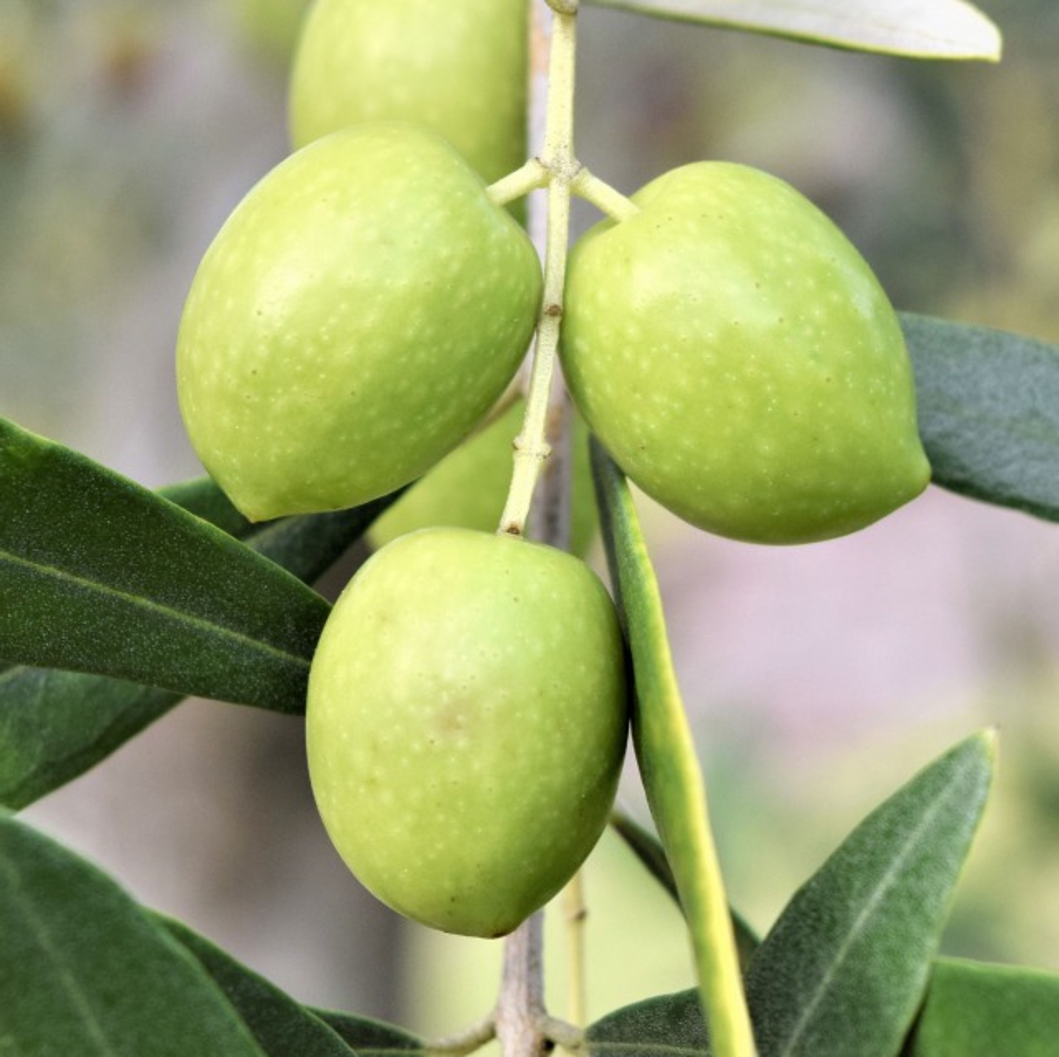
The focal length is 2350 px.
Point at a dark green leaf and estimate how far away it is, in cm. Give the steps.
Location: (667, 879)
Edges: (611, 816), (753, 951)
Size in the image = √((753 - 611)² + (951 - 816)²) = 196 px
Real size ≈ 1.4 cm
Distance = focal length × real size / size in the image = 2350 × 1.4 / 196 = 16.8 cm
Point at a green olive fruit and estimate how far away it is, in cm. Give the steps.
Location: (469, 726)
Edges: (455, 932), (479, 535)
Size in the image = √((479 - 455)² + (932 - 535)²) = 398 px
Real size ≈ 2.2 cm
Distance = focal length × real size / size in the image = 2350 × 2.2 / 398 = 13.0 cm
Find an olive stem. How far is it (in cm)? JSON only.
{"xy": [603, 196], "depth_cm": 14.3}
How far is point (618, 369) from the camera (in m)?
0.136
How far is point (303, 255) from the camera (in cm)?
13.4
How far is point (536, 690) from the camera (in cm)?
12.9
